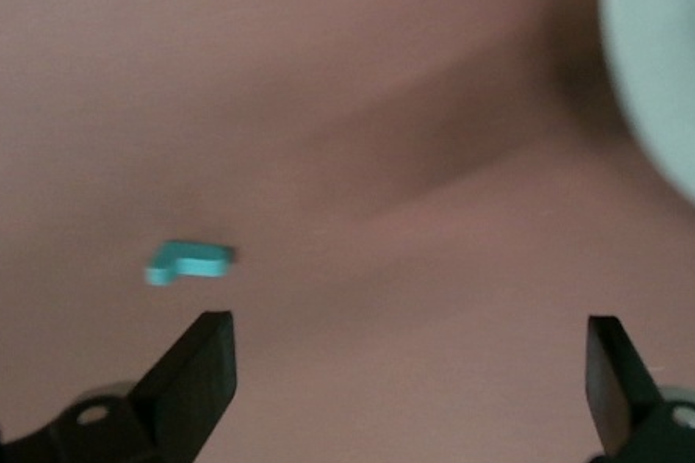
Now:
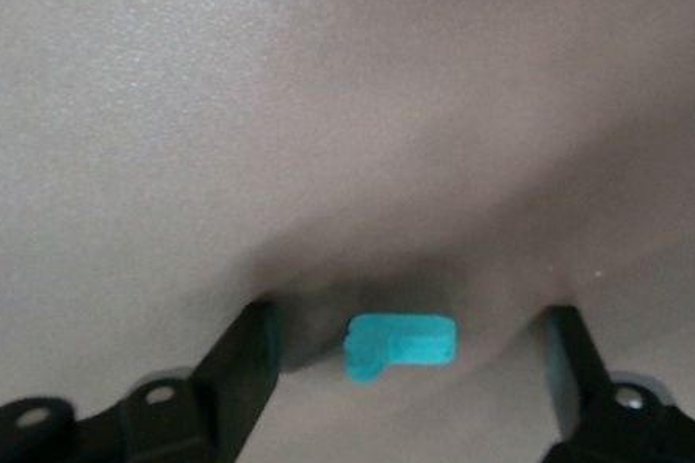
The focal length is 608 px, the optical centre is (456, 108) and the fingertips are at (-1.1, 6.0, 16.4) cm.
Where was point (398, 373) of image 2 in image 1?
[188, 279]
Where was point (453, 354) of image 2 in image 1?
[226, 271]
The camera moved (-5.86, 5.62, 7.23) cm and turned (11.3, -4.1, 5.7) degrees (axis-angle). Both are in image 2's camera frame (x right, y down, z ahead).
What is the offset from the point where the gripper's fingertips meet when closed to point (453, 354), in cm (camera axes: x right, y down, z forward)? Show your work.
Match in image 1: (226, 271)
Lens distortion: small
Without the rotation = (226, 271) rotated by (-11.3, 4.1, -5.7) degrees = (283, 425)
Shift in x = 283 − 453 = -170 px
Pixels from centre = 283 − 456 = -173 px
Depth = (focal length × move right − pixels from centre × move ahead) / shift = (608 × (-5.86) − (-173) × 7.23) / (-170) = (-3562.88 − (-1250.79)) / (-170) = -2312.09 / (-170) = 13.6 cm
Right of the camera = (x − centre x) × depth / focal length = (453 − 456) × 13.6 / 608 = -0.1 cm
Down from the camera = (y − centre y) × depth / focal length = (354 − 108) × 13.6 / 608 = 5.5 cm
From the fingertips = (right, down, depth) − fingertips = (-0.1, 5.5, 13.6) − (-1.1, 6.0, 16.4) = (1.0, -0.5, -2.8) cm
Between the fingers? maybe
